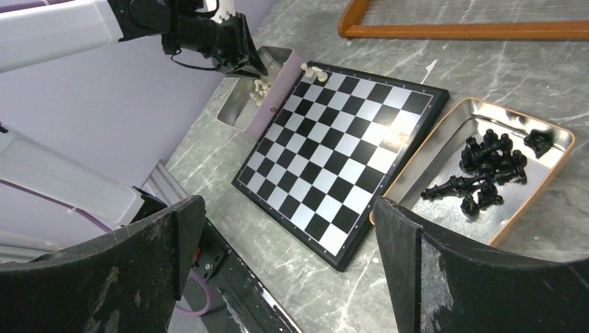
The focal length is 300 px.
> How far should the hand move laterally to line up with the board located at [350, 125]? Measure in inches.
right by 3.3
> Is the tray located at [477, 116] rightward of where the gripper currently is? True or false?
true
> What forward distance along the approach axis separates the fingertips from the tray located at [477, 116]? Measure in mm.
209
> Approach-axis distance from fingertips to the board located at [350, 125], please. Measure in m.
0.270
